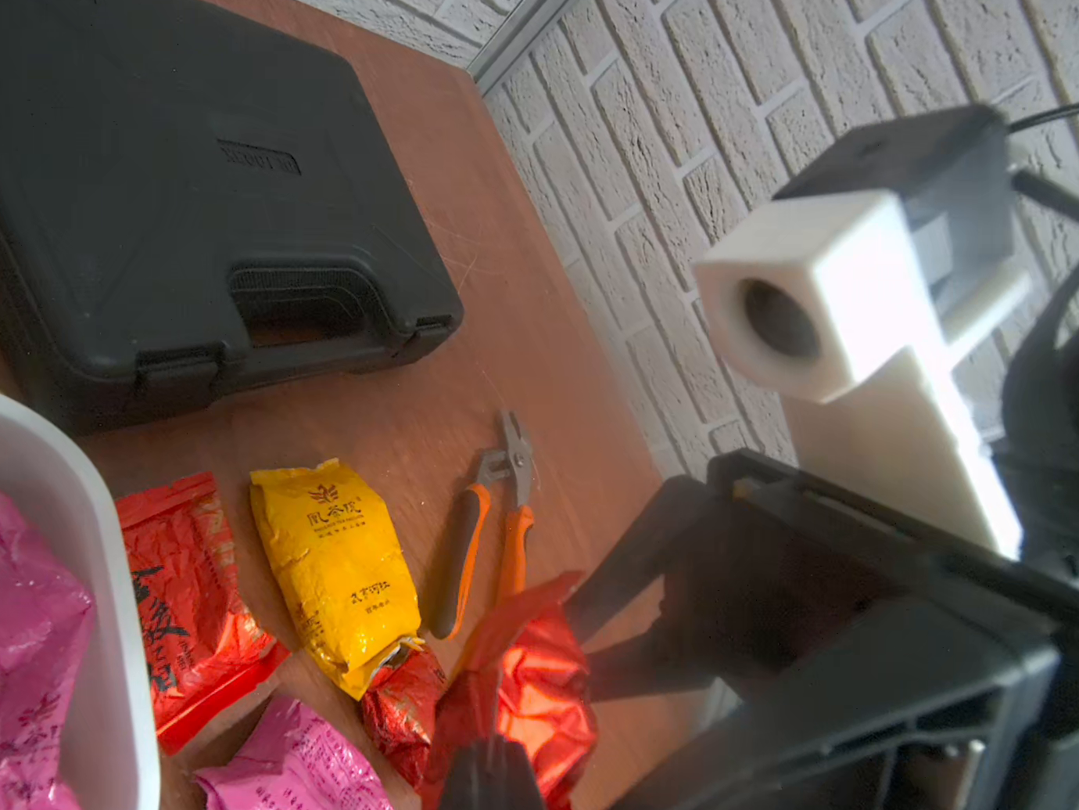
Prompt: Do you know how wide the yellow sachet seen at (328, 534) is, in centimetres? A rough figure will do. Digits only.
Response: 6

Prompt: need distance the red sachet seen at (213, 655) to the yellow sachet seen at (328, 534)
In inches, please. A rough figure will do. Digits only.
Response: 3

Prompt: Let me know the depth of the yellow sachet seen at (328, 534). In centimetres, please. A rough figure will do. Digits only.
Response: 25

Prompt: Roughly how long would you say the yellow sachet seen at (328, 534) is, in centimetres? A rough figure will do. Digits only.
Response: 10

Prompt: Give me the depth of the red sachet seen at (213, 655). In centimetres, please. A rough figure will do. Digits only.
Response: 21

